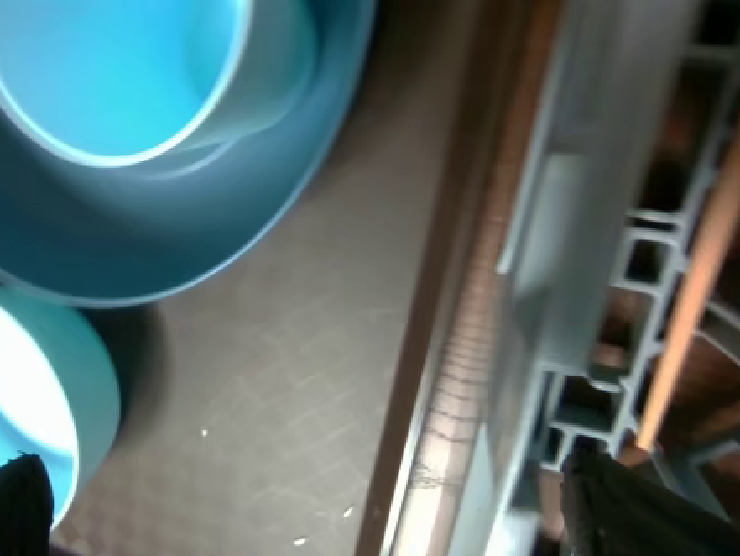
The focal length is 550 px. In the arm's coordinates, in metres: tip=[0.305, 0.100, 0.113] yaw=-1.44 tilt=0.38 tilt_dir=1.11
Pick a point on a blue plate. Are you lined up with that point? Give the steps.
Blue plate: pixel (108, 237)
Going straight down, the gripper lands at: (399, 324)
Gap right in the image ~ -0.116 m
Gap up in the image ~ 0.031 m
Image right, in the arm's axes = (cos(yaw), sin(yaw)) = (cos(-1.44), sin(-1.44)) = (0.130, -0.991)
Image up, in the arm's axes = (-sin(yaw), cos(yaw)) = (0.991, 0.130)
Move = gap right * image right + gap up * image up = -0.116 * (0.130, -0.991) + 0.031 * (0.991, 0.130) = (0.016, 0.119) m
Target = tip + move = (0.305, 0.100) + (0.016, 0.119) = (0.321, 0.219) m
Distance to move = sqrt(0.016**2 + 0.119**2) = 0.120 m
Lined up (within 0.02 m)? 0.120 >= 0.02, so no
